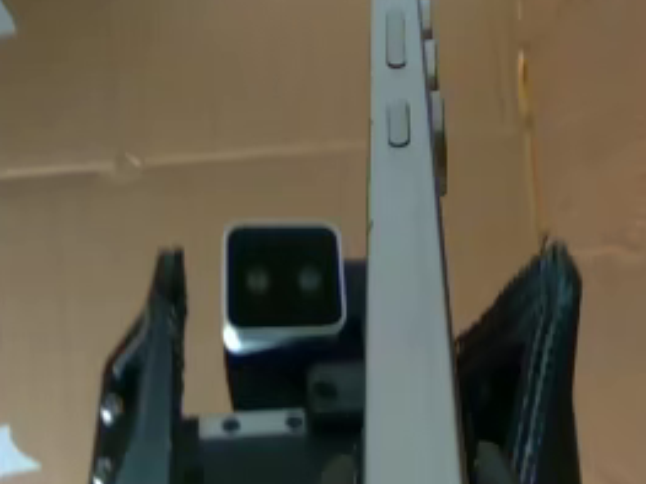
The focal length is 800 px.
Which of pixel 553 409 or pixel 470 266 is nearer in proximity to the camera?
pixel 553 409

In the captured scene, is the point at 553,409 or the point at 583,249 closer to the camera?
the point at 553,409

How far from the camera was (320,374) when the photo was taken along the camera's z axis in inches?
10.02

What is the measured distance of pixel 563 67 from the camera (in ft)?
2.236

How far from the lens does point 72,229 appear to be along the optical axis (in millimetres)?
797

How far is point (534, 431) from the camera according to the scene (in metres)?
0.197

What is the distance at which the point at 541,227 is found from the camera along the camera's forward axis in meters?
0.790

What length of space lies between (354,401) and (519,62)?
2.084ft

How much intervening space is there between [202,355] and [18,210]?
8.91 inches

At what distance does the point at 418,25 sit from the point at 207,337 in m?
0.699

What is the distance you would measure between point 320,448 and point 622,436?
1.468ft

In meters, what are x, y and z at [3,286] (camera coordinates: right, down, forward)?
(-0.305, 0.042, 0.798)

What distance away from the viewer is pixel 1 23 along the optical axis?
797 millimetres

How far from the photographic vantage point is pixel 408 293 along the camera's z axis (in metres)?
0.091

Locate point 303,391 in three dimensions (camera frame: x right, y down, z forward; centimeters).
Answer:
(-0.6, 5.2, 28.1)

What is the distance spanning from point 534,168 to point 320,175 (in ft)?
0.715

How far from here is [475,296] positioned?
803 millimetres

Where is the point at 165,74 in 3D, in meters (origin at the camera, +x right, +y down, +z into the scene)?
(-0.153, -0.165, 0.797)

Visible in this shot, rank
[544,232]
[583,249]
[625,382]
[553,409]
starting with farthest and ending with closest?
[544,232] → [583,249] → [625,382] → [553,409]

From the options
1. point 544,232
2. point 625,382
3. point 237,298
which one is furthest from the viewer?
point 544,232

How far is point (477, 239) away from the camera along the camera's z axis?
2.626 feet

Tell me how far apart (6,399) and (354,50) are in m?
0.482

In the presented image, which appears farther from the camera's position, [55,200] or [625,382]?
[55,200]
